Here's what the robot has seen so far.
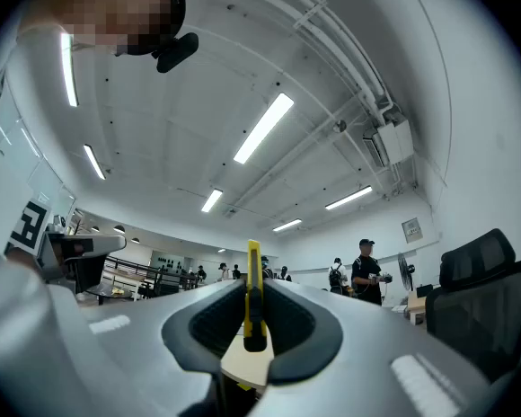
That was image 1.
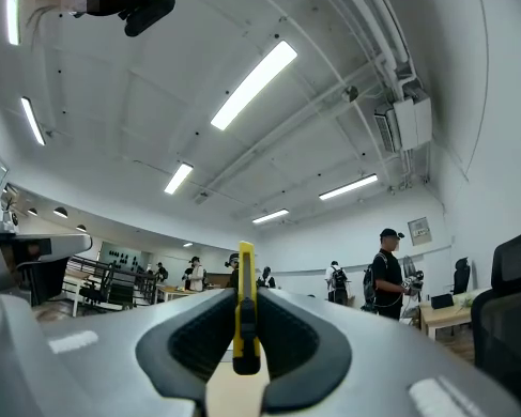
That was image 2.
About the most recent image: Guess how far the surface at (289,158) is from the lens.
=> Depth: 3.32 meters.
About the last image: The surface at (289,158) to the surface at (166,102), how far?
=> 2.59 meters or so.
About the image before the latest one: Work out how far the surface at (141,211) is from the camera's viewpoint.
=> Somewhere near 3.51 meters.
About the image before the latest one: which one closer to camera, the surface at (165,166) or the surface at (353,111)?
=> The surface at (353,111) is closest.
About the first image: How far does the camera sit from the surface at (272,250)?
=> Around 6.27 meters.
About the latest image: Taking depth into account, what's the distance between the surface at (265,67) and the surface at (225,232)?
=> Looks like 5.01 meters.
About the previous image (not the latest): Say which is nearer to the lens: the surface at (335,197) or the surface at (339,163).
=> The nearer one is the surface at (339,163).
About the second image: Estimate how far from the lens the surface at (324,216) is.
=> It's 4.93 meters away.
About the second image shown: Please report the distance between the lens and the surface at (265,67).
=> About 1.21 meters.
